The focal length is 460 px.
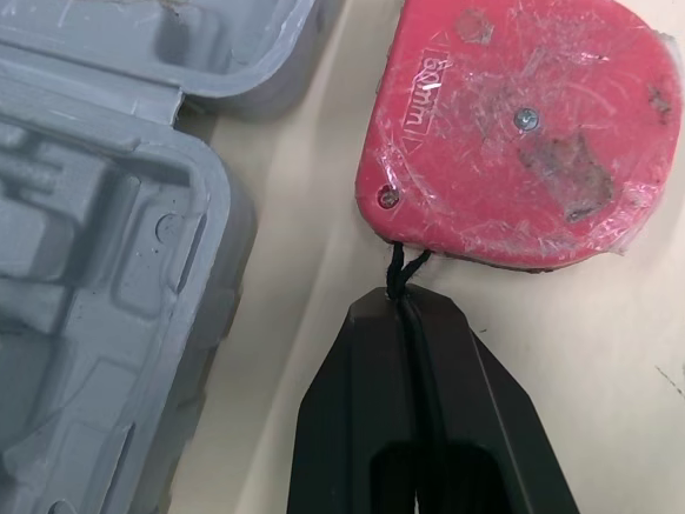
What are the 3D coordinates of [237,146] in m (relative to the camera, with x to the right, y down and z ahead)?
(-0.025, -0.027, 0.113)

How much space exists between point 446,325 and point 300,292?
0.125ft

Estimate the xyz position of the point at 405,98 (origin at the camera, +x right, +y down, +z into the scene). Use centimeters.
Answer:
(1.3, -3.3, 9.6)

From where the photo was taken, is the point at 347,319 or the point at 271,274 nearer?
the point at 347,319

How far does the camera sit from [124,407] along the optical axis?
93 mm

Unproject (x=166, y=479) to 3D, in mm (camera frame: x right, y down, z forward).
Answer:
(-39, 50, 105)

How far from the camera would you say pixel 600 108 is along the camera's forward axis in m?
0.090

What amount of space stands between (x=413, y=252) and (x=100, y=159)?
0.238ft

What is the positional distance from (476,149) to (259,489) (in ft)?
0.284

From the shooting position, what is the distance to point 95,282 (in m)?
0.109

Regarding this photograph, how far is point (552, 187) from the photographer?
0.295 feet

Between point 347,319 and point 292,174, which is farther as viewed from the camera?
point 292,174

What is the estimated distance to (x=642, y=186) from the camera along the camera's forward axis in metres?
0.088

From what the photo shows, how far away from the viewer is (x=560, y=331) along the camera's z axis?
0.320ft

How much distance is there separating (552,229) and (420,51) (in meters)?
0.045

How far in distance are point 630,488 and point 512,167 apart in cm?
6.9

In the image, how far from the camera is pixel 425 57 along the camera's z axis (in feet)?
0.315

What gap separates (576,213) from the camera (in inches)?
3.52

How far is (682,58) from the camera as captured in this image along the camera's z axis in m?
0.095

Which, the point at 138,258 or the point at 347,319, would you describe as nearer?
the point at 347,319

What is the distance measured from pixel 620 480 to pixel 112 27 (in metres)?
0.148
